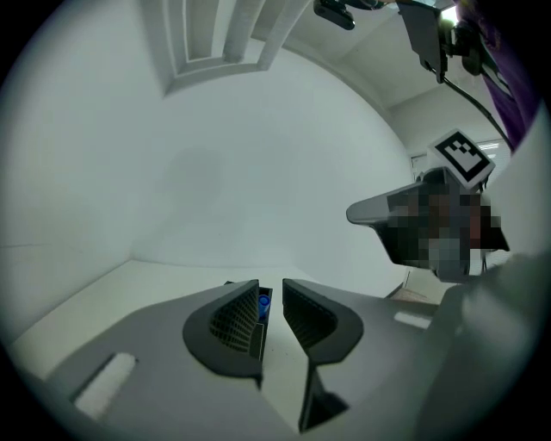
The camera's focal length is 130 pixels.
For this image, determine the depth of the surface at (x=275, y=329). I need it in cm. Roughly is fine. About 24cm.
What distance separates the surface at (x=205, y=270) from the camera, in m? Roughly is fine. About 0.46m.
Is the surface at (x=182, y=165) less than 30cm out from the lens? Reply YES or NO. NO.
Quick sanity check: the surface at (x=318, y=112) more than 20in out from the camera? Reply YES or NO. YES.
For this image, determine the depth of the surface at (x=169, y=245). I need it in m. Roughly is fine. About 0.45m.
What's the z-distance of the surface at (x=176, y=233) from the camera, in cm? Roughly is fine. About 46cm.
